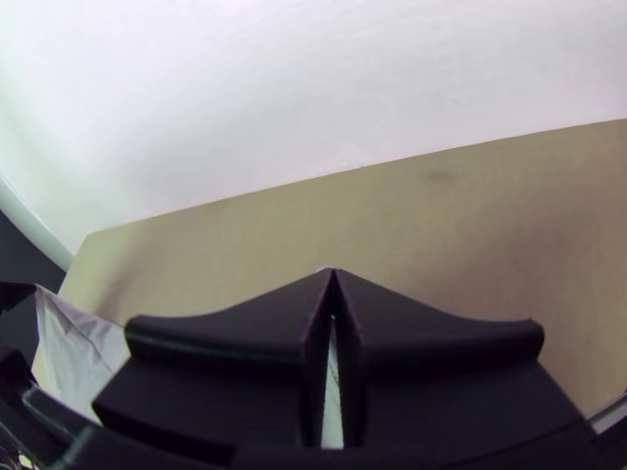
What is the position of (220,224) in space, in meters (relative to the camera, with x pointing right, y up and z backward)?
(-0.126, 0.012, -0.395)

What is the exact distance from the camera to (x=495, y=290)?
189mm

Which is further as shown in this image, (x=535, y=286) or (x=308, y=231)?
(x=308, y=231)

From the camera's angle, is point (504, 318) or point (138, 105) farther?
point (138, 105)

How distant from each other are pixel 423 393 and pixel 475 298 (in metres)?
0.188

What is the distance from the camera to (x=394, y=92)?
27.8cm

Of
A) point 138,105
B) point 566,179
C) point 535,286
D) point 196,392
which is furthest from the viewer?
point 138,105

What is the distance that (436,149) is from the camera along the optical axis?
317 mm

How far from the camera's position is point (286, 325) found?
0.177ft

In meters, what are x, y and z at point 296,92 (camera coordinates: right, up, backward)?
(-0.020, 0.154, -0.300)

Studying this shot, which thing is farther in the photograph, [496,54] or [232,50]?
[232,50]

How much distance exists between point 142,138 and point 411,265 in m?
0.413

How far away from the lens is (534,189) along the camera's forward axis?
21.4 cm

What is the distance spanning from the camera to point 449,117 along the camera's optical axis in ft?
0.931

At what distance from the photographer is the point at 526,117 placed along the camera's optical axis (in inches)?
10.07

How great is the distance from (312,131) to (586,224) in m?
0.304

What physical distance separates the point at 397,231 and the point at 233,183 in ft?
0.854

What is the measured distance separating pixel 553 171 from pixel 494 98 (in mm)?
103

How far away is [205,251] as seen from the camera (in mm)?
376

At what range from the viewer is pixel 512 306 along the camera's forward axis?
0.573ft

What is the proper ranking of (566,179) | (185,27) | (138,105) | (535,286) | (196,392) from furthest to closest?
1. (138,105)
2. (185,27)
3. (566,179)
4. (535,286)
5. (196,392)

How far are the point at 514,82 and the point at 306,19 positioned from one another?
0.228 m

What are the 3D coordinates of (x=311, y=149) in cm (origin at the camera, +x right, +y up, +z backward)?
(-0.3, 10.4, -35.3)
